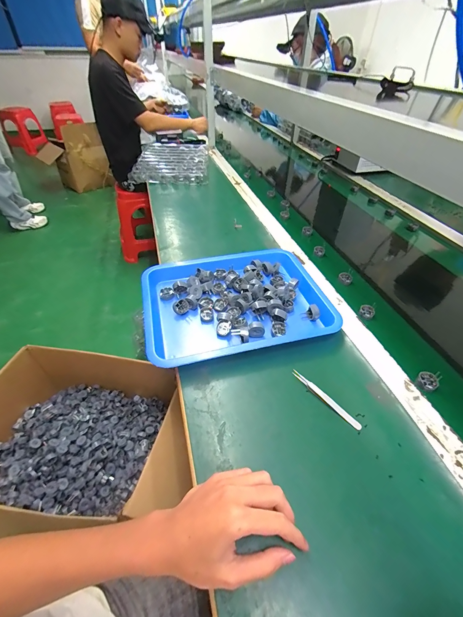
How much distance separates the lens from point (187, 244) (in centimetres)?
72.5

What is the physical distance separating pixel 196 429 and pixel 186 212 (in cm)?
69.6

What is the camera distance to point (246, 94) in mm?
1309

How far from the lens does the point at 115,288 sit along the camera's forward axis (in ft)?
5.799

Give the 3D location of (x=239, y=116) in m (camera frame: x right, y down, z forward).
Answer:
(0.069, -1.631, 2.378)

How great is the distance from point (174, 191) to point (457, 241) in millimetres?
892

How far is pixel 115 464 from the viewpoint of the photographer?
2.676 ft

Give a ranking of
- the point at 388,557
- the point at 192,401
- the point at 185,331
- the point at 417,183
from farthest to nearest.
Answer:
the point at 417,183, the point at 185,331, the point at 192,401, the point at 388,557

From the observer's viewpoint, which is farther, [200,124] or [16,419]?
[200,124]

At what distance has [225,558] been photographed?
0.255 m

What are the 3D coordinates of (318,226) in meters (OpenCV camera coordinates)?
(0.432, -0.410, 1.398)

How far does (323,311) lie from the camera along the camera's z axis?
0.549 m

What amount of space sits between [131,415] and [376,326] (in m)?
0.802

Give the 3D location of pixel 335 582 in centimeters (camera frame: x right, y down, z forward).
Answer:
(9.8, 26.0, 26.6)

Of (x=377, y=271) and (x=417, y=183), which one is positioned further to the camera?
(x=377, y=271)

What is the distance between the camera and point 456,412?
0.483m

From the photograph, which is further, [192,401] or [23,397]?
[23,397]

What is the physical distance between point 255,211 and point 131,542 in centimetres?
80.0

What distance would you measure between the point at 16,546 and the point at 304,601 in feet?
0.978

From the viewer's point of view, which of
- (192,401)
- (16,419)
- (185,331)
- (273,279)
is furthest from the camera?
(16,419)

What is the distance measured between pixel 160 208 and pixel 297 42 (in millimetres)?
1599

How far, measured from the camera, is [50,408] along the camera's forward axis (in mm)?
938

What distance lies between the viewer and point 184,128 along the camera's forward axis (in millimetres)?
1588
